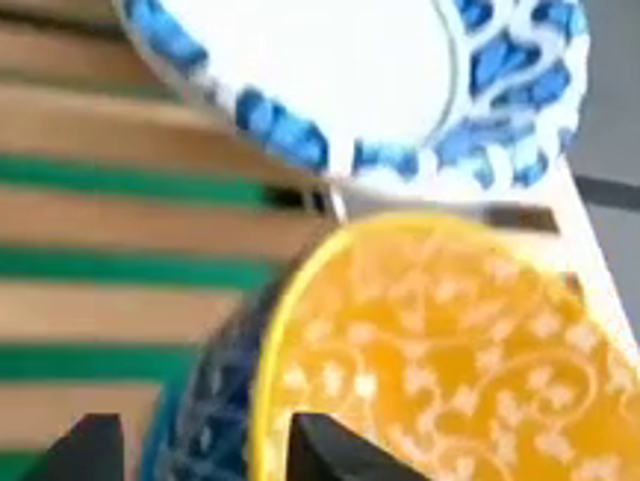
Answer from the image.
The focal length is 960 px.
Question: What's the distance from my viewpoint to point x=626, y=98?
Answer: 239.2 cm

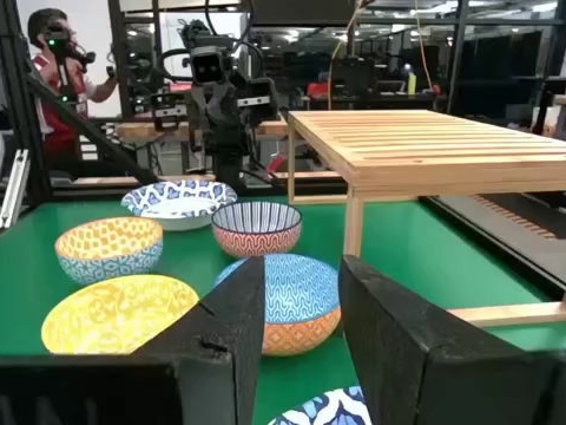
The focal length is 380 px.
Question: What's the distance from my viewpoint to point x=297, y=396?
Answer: 29.8 cm

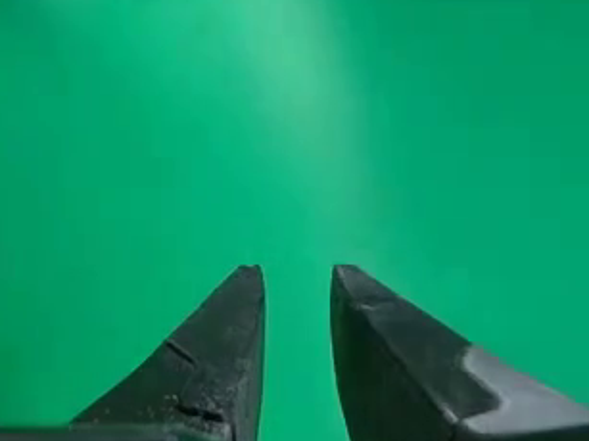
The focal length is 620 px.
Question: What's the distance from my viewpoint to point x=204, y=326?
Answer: 8.0 cm

